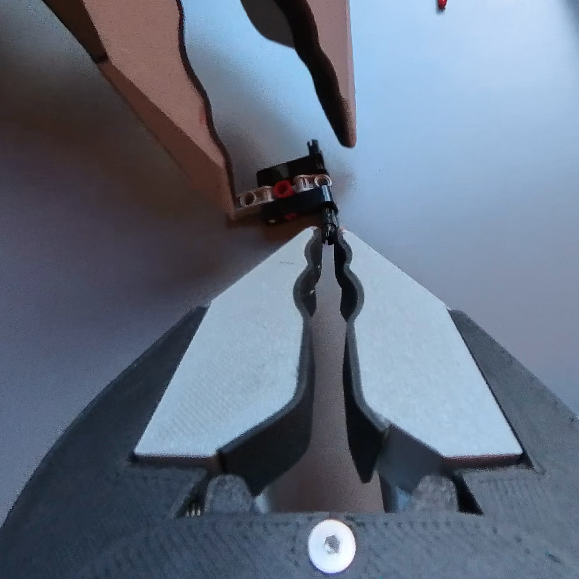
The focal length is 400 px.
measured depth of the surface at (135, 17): 11.3 centimeters
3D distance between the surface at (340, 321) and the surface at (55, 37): 22.0 centimeters
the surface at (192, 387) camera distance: 7.9 centimeters
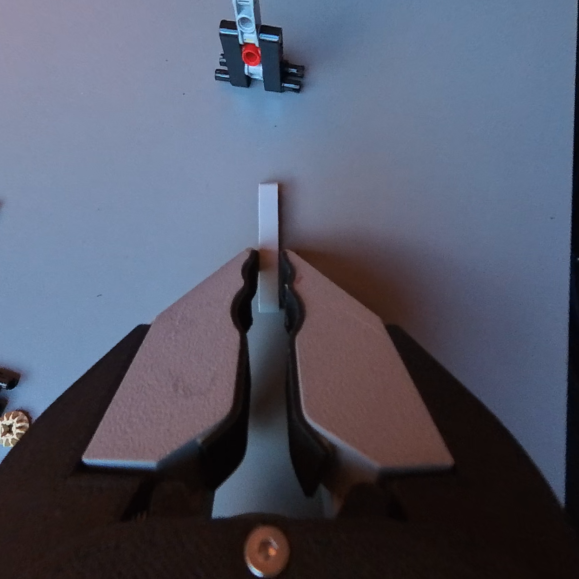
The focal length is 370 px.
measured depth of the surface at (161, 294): 15.2 centimeters
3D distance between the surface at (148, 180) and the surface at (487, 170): 14.7 centimeters
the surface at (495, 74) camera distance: 17.4 centimeters
